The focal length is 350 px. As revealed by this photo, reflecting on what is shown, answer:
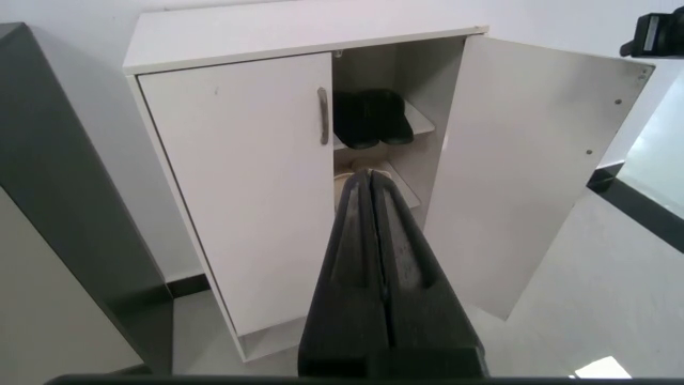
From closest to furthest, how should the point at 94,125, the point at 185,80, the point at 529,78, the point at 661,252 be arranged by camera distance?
the point at 185,80 < the point at 529,78 < the point at 94,125 < the point at 661,252

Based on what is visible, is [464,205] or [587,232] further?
[587,232]

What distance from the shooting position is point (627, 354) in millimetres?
1031

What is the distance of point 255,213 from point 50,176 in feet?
1.08

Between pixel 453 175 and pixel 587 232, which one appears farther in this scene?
pixel 587 232

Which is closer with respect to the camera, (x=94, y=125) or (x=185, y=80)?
(x=185, y=80)

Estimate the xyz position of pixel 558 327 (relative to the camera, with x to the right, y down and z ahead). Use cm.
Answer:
(67.3, 39.3, 106.4)

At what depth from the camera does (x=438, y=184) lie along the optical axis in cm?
78.2

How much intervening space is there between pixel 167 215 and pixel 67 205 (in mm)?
304

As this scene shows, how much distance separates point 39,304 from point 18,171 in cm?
25.7

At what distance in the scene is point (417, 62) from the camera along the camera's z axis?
0.74m

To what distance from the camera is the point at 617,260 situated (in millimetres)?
1208

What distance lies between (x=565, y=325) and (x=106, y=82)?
4.502ft

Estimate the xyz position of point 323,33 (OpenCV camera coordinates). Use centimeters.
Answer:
(-2.6, -25.3, 52.4)

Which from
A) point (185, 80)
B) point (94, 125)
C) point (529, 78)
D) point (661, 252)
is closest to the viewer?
point (185, 80)

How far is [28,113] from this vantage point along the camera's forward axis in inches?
20.76

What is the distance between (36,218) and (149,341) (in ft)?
1.40

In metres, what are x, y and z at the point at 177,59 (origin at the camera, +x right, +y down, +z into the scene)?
(-0.209, -0.181, 0.444)

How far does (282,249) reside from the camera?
27.71 inches

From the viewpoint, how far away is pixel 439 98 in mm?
691

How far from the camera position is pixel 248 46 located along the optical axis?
480 millimetres

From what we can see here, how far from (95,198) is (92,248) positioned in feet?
0.37

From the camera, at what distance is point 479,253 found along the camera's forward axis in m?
0.82
